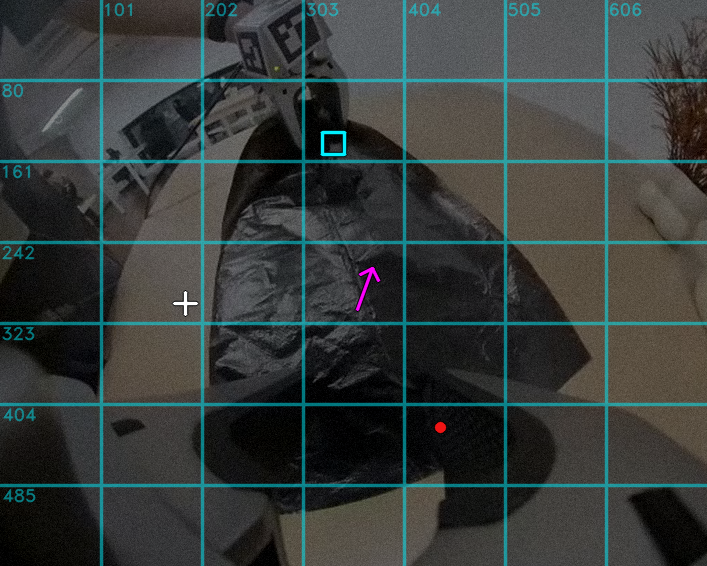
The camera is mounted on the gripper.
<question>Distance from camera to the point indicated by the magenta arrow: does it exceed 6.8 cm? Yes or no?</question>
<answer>yes</answer>
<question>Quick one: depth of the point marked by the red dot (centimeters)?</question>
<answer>about 7.9 cm</answer>
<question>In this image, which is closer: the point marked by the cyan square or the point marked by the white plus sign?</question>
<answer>the point marked by the white plus sign</answer>
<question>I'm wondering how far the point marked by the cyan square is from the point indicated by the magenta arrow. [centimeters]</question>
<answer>about 22.6 cm</answer>
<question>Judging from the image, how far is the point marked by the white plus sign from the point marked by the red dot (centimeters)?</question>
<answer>about 21.6 cm</answer>
